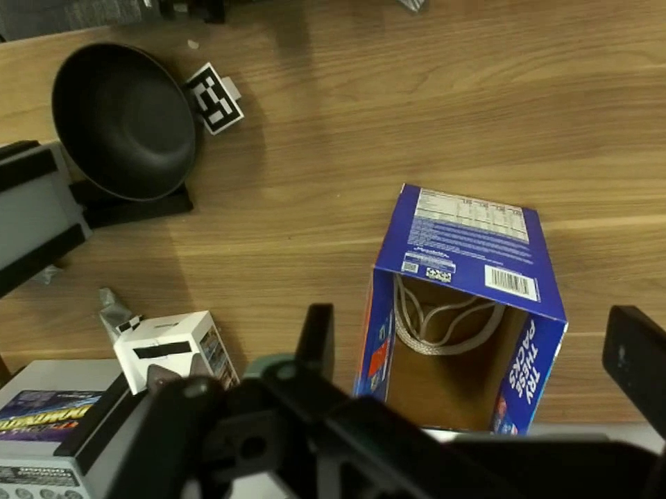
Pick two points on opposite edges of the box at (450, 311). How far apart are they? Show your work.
True size ≈ 16.3 cm
Edge pixels: (369, 295), (562, 335)
Size in pixels = √((562 - 369)² + (335 - 295)²) = 197 px
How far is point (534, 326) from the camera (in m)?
0.475
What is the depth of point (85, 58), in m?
0.552
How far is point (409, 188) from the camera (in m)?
0.600
